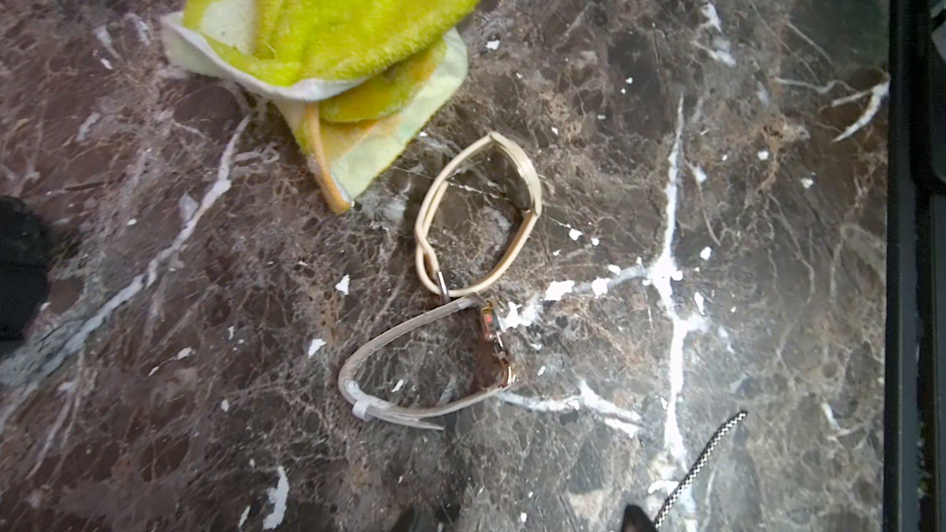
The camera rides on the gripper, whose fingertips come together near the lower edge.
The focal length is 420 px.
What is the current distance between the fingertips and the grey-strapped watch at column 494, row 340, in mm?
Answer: 99 mm
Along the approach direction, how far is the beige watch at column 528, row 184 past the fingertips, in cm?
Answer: 12 cm
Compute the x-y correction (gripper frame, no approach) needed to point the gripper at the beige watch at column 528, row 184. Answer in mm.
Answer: right 3 mm, up 43 mm
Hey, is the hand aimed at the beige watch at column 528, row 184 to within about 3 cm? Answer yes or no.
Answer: no
